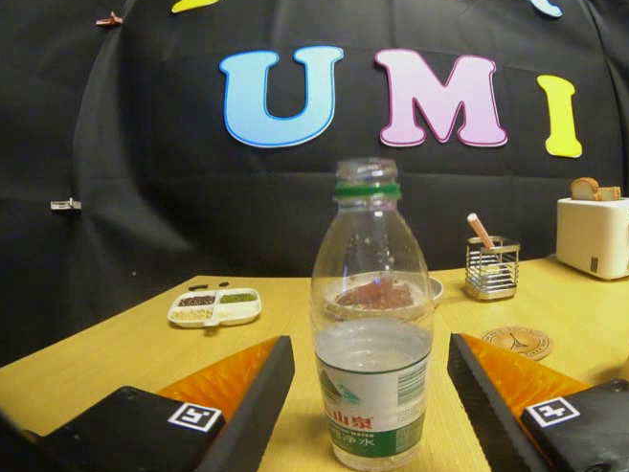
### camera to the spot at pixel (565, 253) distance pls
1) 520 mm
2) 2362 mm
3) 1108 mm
1

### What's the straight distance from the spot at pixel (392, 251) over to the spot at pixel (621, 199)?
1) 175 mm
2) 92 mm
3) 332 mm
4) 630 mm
4

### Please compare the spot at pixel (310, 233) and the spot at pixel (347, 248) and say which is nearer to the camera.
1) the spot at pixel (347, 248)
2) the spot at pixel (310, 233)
1

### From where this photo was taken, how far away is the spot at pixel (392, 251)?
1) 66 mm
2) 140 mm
2

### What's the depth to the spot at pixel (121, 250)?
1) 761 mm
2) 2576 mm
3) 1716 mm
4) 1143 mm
1

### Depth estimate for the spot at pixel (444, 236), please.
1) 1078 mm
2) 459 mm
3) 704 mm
3

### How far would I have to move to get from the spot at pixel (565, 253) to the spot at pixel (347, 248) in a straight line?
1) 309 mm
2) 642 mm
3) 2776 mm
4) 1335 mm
2

